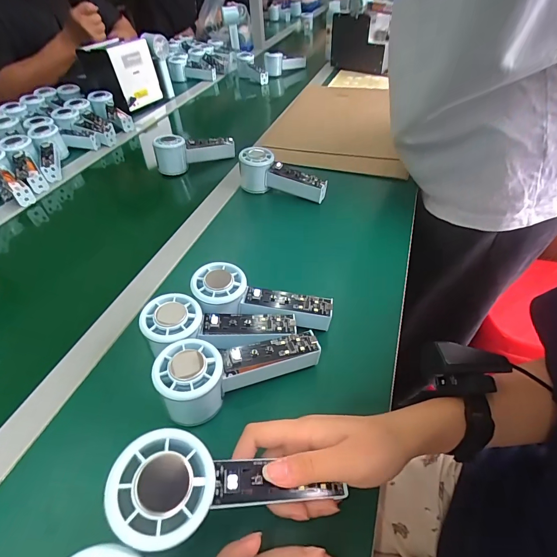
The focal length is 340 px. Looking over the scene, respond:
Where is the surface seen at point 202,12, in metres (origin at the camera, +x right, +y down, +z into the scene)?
(-0.273, -0.954, 1.210)

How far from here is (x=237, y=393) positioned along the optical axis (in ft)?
1.06

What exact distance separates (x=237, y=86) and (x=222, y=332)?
3.503 ft

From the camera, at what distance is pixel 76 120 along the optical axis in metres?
0.73

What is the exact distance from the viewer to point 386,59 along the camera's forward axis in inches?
42.15

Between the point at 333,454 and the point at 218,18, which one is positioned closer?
the point at 333,454

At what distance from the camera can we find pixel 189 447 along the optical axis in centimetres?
20.6

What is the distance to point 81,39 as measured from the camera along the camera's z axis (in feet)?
2.95

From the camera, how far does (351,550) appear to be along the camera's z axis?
24.7 centimetres

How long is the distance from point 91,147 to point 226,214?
1.313ft

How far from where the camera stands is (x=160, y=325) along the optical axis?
31.7 centimetres

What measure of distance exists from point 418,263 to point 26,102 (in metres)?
0.96

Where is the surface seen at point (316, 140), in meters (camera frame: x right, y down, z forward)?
(0.104, -0.374, 0.916)

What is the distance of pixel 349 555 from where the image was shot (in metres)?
0.24

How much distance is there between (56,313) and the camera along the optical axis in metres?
0.85

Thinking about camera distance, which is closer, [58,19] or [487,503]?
[487,503]

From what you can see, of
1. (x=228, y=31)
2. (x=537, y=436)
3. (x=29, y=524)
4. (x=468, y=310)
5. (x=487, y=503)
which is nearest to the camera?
(x=29, y=524)

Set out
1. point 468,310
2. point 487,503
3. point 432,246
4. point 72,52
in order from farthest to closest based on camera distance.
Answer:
point 72,52 > point 468,310 > point 432,246 > point 487,503

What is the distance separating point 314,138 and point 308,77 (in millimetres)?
487

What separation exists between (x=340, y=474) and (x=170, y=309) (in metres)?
0.21

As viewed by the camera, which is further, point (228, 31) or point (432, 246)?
point (228, 31)

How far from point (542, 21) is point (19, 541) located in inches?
25.02

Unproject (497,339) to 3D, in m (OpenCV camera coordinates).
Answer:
(0.455, 0.126, 0.702)
